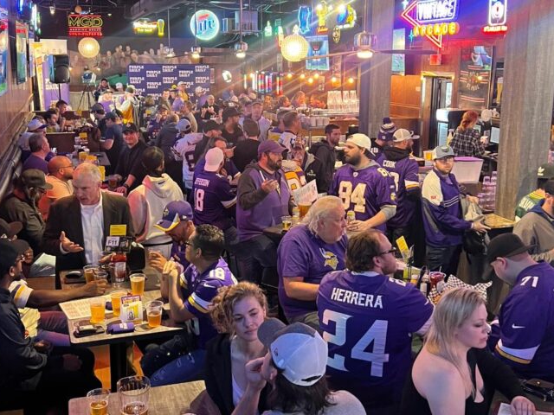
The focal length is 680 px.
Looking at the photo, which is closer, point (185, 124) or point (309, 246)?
point (309, 246)

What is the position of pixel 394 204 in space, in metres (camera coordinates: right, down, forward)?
(1.14, -0.03, 6.68)

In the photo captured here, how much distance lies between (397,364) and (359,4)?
735 inches

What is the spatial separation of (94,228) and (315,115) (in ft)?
37.3

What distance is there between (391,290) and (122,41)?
29.1 m

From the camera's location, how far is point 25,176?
19.9ft

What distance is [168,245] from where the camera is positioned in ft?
21.2

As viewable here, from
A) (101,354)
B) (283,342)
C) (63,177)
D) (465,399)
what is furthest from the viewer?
(63,177)

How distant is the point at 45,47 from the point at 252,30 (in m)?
7.30

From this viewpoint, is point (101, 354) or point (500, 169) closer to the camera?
point (101, 354)

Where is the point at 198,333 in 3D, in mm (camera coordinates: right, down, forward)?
(-492, 792, 4274)

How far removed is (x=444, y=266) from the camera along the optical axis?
6.98m

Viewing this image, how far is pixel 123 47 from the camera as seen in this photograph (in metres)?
30.6

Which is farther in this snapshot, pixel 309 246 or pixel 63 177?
pixel 63 177

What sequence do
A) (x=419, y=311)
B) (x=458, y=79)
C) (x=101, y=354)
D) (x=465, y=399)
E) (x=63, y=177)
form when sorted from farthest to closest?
(x=458, y=79) > (x=63, y=177) > (x=101, y=354) > (x=419, y=311) > (x=465, y=399)

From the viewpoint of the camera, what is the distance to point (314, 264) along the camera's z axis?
468 cm

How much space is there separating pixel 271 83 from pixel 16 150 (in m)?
17.2

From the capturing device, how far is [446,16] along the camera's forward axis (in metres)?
13.2

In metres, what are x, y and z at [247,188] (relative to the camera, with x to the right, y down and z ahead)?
(-0.29, -0.19, 6.72)

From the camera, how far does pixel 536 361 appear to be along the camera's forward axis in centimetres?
374

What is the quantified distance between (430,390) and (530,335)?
100 centimetres

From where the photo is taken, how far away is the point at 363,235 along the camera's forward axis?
3770mm

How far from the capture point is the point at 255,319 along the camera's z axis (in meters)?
3.25
